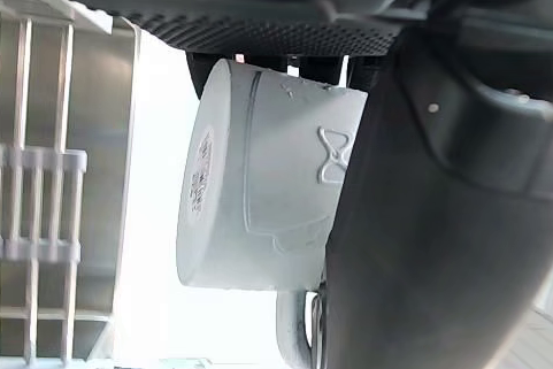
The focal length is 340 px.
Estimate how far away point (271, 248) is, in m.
0.084
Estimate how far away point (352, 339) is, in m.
0.065
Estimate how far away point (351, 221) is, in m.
0.061
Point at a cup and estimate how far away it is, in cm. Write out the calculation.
Pixel: (254, 173)
Edges: (237, 288), (288, 74)
Size in pixels = sqrt((288 - 237)**2 + (288 - 74)**2) = 220 px
Physical size ~ 5.8 cm
Depth = focal length * physical size / size in pixels = 340 * 5.8 / 220 = 9.0 cm
